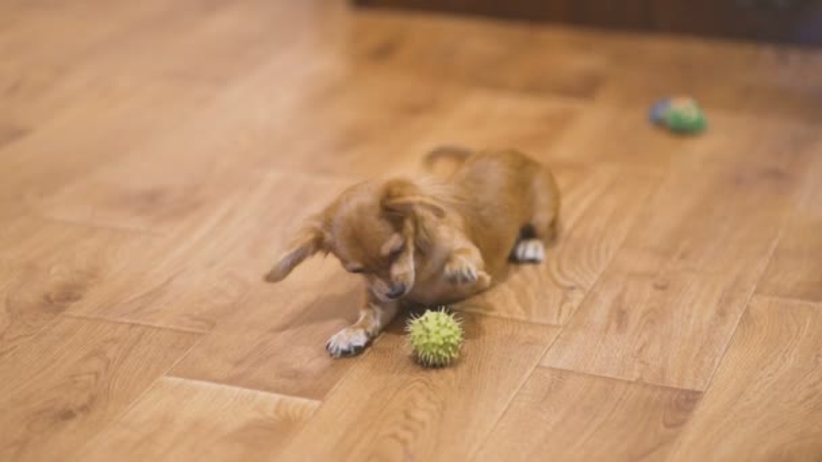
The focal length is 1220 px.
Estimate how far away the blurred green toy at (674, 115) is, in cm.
305.3
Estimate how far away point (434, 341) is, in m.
2.072
